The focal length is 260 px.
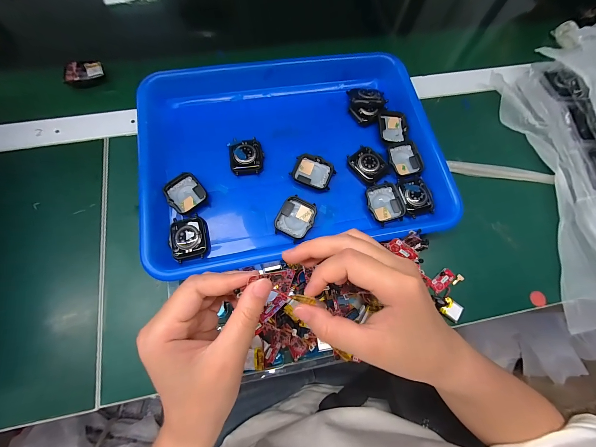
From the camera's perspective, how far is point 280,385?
393 millimetres

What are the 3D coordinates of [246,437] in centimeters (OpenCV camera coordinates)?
(-6.6, 27.3, 33.0)

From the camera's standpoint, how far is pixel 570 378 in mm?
537

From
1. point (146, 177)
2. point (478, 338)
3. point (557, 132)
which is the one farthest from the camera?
point (478, 338)

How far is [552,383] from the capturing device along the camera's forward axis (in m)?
0.54

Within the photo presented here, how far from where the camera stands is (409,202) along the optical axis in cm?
28.9

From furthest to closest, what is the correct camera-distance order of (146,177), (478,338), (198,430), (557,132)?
(478,338)
(557,132)
(146,177)
(198,430)

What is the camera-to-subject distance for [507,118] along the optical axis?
0.35 m

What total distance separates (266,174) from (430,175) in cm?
18.9

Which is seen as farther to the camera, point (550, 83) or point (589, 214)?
point (550, 83)

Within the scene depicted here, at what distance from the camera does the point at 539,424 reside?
0.23m

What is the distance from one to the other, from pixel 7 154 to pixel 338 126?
15.30 inches

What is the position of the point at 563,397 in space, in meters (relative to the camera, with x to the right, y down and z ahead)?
(0.541, 0.355, 0.527)

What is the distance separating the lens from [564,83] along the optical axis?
0.34m

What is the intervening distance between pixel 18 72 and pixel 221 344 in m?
1.74

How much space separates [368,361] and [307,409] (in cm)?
24.6

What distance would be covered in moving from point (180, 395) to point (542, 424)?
31.1cm

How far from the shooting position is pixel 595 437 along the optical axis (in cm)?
21.9

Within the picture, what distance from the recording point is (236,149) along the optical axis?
0.29 metres

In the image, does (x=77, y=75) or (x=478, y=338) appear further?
(x=478, y=338)

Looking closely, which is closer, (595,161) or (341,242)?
(341,242)

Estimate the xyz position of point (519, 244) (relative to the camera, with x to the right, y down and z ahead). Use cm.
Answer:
(26.0, 2.5, 30.3)

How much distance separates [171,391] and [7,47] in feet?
5.42
